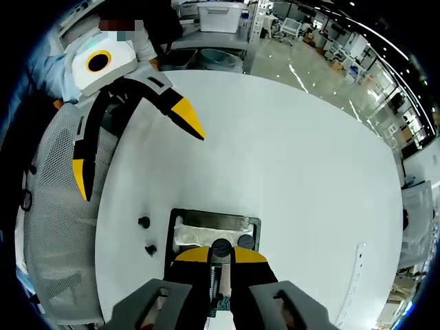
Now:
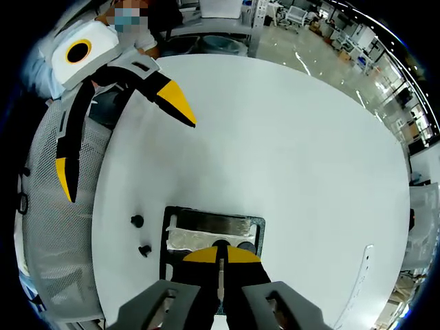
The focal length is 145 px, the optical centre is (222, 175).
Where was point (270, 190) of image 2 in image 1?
[266, 193]
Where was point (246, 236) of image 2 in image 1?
[245, 231]
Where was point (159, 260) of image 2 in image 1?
[164, 258]
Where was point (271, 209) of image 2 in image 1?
[267, 210]
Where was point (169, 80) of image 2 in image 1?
[181, 97]
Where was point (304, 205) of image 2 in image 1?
[297, 206]
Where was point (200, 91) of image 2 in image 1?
[202, 106]
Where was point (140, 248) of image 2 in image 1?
[146, 248]
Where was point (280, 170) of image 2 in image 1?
[274, 176]
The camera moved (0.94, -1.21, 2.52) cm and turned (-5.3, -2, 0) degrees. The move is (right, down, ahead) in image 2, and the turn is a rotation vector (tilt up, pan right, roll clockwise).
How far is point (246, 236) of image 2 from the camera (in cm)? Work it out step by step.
Match in image 1: (245, 231)
Lens distortion: too large to triangulate
Depth by eye ≈ 14.0 cm
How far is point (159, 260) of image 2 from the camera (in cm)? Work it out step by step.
Match in image 1: (164, 258)
Lens distortion: too large to triangulate
Depth by eye ≈ 16.5 cm
